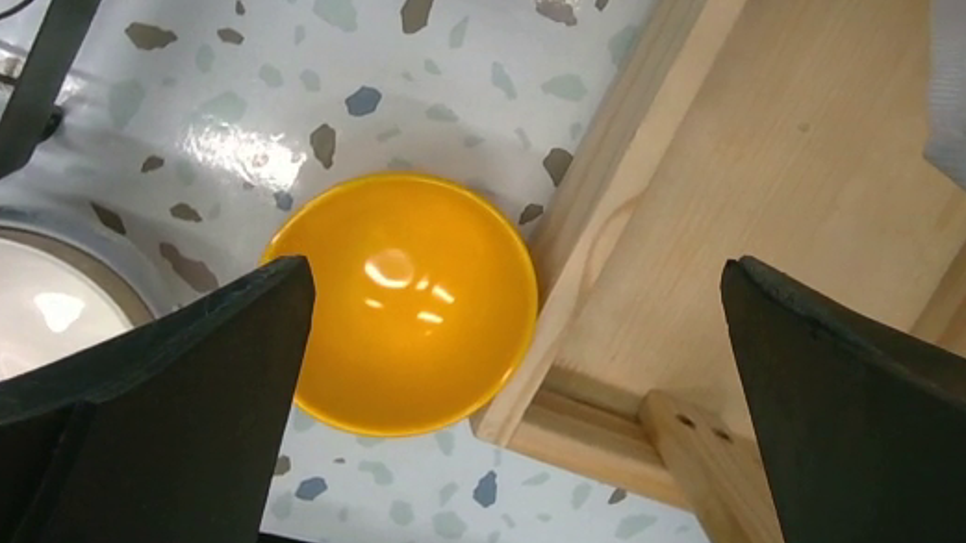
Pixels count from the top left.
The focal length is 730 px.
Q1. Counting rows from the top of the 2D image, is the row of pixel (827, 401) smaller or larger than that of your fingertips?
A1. Larger.

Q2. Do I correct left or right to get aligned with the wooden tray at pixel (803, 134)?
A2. Right.

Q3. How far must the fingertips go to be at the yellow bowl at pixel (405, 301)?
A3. Roughly 180 mm.

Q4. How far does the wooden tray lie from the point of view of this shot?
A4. Roughly 358 mm.

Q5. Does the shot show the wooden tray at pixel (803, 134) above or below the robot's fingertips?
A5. Above.

